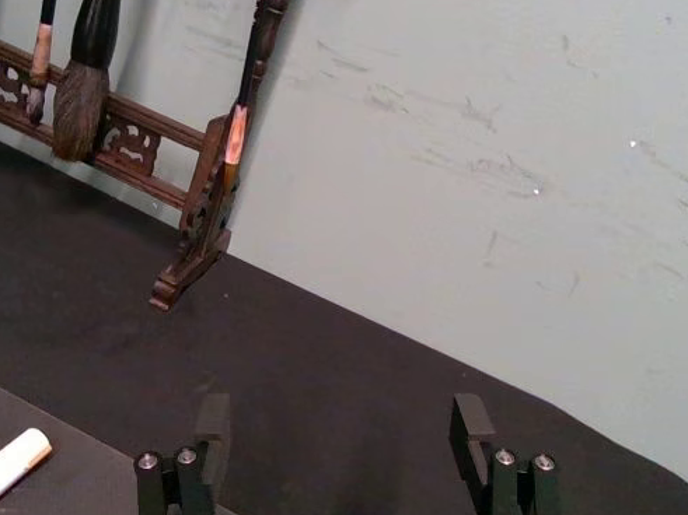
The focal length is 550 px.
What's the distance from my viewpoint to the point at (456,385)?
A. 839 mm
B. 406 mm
B
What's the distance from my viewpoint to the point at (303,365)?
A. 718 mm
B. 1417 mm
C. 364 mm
C
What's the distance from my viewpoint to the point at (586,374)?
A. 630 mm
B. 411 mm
B
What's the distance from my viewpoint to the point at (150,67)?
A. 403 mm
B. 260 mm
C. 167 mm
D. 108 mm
A
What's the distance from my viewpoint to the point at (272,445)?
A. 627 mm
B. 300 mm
B
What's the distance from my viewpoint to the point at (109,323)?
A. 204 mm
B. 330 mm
B
